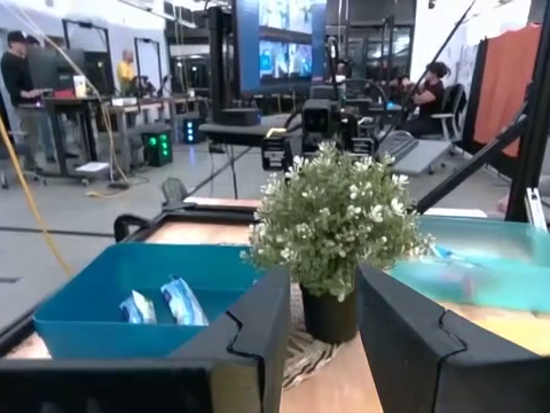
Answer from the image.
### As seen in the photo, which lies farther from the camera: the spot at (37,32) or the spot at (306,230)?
the spot at (37,32)

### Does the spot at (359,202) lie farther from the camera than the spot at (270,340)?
yes

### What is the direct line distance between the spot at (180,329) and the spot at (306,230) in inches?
6.0 inches

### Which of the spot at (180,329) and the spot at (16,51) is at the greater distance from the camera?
the spot at (16,51)

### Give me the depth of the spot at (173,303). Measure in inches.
18.3 inches

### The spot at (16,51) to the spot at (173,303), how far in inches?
170.1 inches

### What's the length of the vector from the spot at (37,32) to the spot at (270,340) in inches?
184.2 inches

